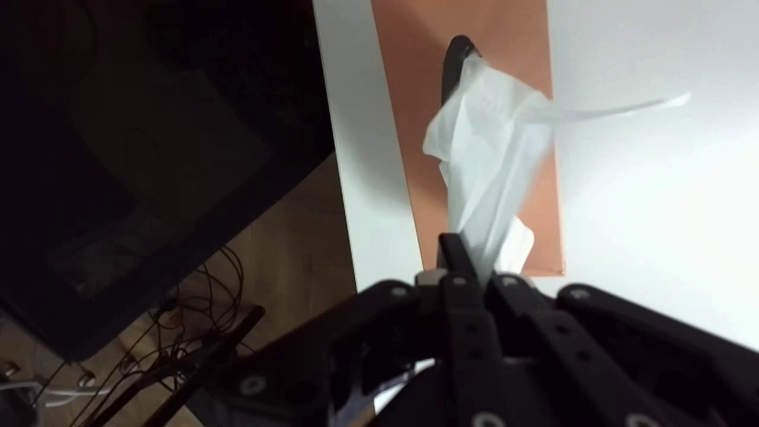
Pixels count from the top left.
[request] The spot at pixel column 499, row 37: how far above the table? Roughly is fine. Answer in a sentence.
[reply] It's 5 in up.
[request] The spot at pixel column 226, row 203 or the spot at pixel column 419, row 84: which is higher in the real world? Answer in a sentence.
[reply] It's the spot at pixel column 419, row 84.
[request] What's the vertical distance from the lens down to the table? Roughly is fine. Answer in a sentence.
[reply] The camera is at 17 in.
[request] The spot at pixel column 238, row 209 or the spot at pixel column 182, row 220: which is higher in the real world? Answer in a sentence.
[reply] It's the spot at pixel column 182, row 220.
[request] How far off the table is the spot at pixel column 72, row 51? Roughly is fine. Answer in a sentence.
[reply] It's 2 in up.
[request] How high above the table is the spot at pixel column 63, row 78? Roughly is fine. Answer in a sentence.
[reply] It's 3 in up.
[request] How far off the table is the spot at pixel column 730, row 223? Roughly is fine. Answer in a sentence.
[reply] It's 0 in up.
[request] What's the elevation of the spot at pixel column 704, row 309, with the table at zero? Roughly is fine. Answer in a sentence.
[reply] It's 0 in up.
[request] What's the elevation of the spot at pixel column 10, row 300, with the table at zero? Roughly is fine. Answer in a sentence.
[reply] Its height is 9 in.
